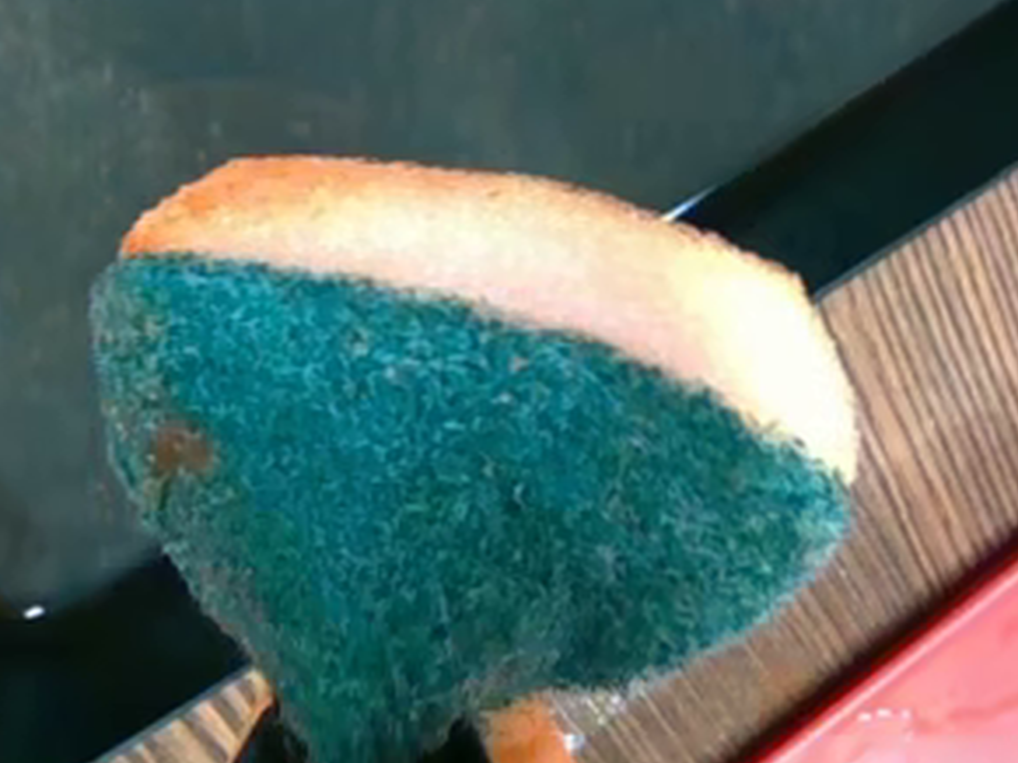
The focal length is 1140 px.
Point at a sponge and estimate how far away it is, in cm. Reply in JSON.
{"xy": [481, 414], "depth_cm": 7.2}
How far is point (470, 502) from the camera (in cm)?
7.3
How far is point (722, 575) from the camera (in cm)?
7.4
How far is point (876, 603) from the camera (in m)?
0.23
